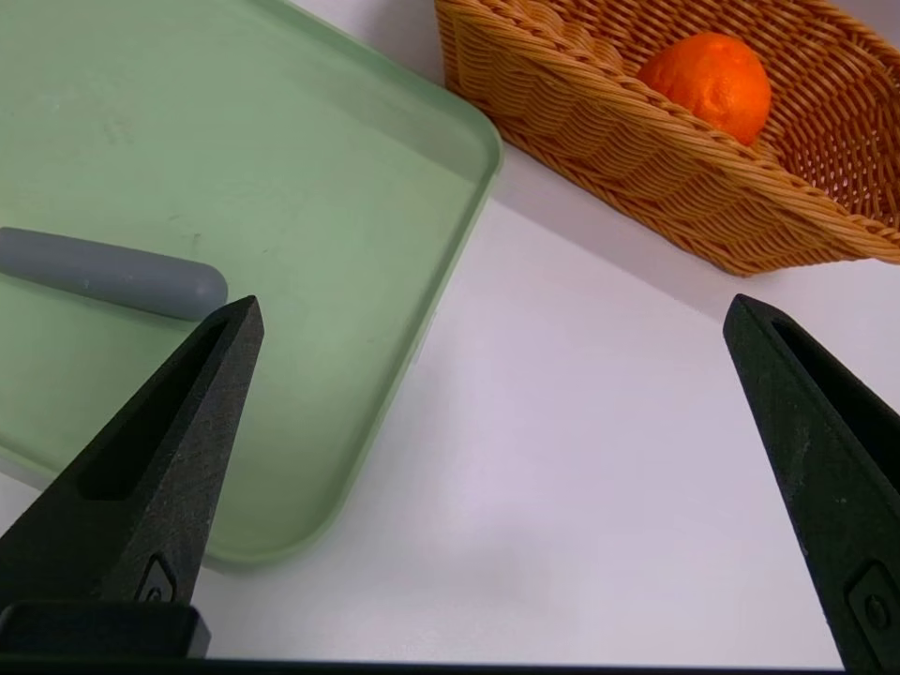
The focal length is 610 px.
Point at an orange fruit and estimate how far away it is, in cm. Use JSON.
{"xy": [707, 71], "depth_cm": 31.2}
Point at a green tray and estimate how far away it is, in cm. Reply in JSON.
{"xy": [194, 129], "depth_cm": 29.3}
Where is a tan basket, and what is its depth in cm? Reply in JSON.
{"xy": [811, 198], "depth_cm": 28.0}
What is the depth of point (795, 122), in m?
0.41
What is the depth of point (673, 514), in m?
0.29
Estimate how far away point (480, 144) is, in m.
0.34
